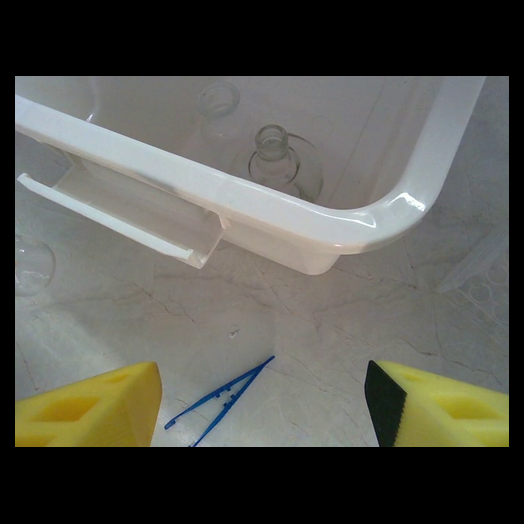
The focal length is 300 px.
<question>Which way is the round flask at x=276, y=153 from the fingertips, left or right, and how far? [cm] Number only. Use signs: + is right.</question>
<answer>+1.0</answer>
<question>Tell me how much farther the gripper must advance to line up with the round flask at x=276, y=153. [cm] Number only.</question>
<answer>15.1</answer>
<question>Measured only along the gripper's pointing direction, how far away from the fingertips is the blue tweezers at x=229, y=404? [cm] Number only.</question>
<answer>10.3</answer>
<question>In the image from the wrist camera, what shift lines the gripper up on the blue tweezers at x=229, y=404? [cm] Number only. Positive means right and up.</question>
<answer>[-2.5, -14.2]</answer>
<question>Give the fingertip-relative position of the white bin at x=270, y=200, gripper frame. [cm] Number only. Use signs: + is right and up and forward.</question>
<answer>[+0.2, +4.6, +3.5]</answer>
